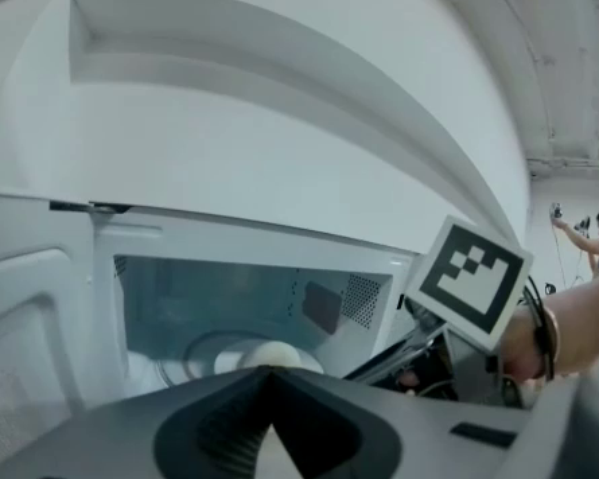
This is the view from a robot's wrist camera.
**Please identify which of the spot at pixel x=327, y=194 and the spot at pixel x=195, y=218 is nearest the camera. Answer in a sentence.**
Of the two, the spot at pixel x=327, y=194 and the spot at pixel x=195, y=218, the one nearest the camera is the spot at pixel x=195, y=218.

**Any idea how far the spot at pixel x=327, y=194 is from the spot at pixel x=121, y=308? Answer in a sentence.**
A string stretched from the spot at pixel x=327, y=194 to the spot at pixel x=121, y=308 would measure 54.6 cm.

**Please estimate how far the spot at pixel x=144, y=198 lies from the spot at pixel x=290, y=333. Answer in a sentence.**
Taking depth into account, the spot at pixel x=144, y=198 and the spot at pixel x=290, y=333 are 42.5 cm apart.

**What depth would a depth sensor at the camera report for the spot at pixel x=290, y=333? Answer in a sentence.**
The estimated depth of the spot at pixel x=290, y=333 from the camera is 39.8 cm.

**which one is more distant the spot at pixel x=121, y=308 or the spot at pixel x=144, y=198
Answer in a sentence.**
Between the spot at pixel x=121, y=308 and the spot at pixel x=144, y=198, the greater distance from the camera belongs to the spot at pixel x=144, y=198.

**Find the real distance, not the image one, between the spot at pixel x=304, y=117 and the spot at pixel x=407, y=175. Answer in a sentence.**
The distance from the spot at pixel x=304, y=117 to the spot at pixel x=407, y=175 is 47.4 cm.

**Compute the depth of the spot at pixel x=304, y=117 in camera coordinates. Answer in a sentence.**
The spot at pixel x=304, y=117 appears at a camera distance of 53.4 cm.

